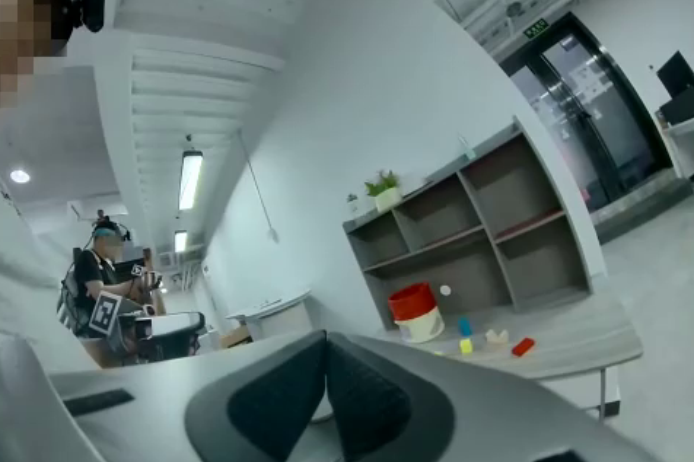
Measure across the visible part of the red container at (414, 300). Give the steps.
Physical span: about 17.3 cm
Edge pixels: (392, 312), (432, 292)
Span in pixels = sqrt((432 - 392)^2 + (312 - 292)^2) = 45 px
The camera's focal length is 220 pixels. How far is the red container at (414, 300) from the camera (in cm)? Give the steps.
Distance = focal length * physical span / span in pixels = 220 * 17.3 / 45 = 84.6 cm
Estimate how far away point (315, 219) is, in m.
1.511
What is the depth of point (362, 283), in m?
1.272
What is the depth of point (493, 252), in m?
0.734
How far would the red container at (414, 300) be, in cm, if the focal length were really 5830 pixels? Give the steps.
Distance = focal length * physical span / span in pixels = 5830 * 17.3 / 45 = 2241.3 cm
